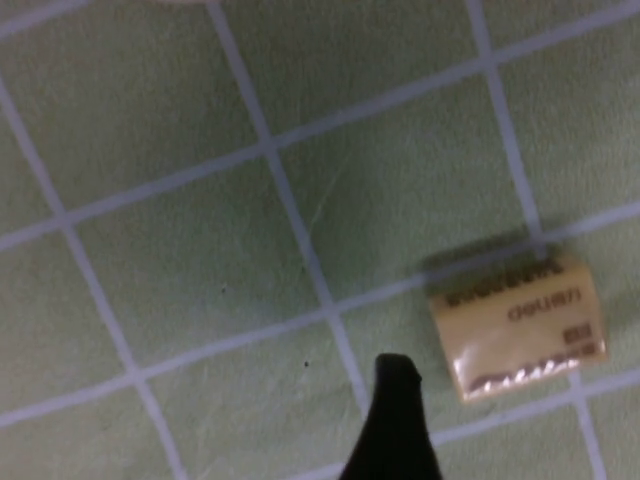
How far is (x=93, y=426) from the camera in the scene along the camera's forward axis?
14.9 cm

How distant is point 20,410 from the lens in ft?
0.48

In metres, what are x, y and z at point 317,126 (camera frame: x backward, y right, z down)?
(-0.133, 0.000, -0.028)

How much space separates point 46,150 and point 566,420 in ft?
0.45

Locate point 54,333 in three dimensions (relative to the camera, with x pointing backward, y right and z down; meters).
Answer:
(-0.140, -0.060, 0.018)

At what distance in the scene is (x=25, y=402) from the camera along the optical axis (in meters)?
0.15

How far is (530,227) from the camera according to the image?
0.14m

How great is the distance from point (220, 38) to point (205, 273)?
0.05 m

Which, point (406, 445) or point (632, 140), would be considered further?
point (632, 140)

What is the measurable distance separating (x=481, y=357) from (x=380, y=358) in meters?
0.02

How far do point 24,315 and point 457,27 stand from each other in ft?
0.38

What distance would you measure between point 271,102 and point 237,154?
0.044 feet

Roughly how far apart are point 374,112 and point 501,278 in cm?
4.7

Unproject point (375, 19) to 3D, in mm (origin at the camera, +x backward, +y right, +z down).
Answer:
(-127, 12, -49)

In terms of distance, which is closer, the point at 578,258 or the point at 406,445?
the point at 406,445

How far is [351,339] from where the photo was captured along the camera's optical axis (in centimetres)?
14.4

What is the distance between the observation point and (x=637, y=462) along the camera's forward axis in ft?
0.50

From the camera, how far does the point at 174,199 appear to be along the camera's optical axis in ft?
0.45

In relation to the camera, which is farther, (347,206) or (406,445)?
(347,206)

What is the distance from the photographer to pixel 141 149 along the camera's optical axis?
0.13 meters

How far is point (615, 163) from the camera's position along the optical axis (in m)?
0.13
